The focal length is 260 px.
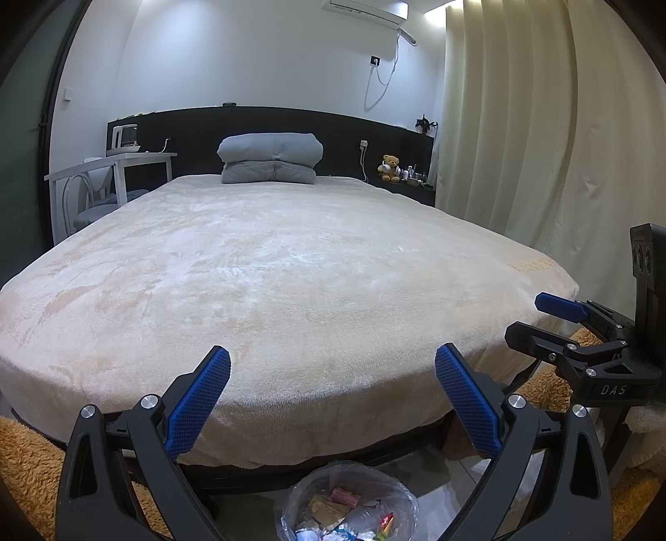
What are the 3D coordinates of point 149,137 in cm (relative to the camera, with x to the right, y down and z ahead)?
(-148.2, -112.8, 143.0)

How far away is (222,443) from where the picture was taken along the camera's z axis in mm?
214

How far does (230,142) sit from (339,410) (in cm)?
165.5

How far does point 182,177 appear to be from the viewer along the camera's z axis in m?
1.564

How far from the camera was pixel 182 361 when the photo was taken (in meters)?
0.213

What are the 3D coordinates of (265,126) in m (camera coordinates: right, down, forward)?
(-0.551, -1.209, 1.754)

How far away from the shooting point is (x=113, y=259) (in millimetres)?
331

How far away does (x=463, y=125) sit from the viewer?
1.659m

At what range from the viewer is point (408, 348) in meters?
0.288

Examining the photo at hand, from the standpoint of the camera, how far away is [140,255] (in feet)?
1.176

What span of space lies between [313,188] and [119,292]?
119.7 centimetres

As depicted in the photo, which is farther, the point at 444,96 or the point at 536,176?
the point at 444,96

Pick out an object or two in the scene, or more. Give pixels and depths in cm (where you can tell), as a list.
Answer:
- cream blanket (271, 269): 37.9 cm
- clear bag (349, 502)
- white desk (120, 182)
- folded grey duvet (271, 158): 148.3 cm

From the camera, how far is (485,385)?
0.074m

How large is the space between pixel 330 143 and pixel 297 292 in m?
2.018

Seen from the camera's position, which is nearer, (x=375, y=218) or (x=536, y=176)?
(x=375, y=218)

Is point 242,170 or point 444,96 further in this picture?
point 444,96

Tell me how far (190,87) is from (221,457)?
2350mm
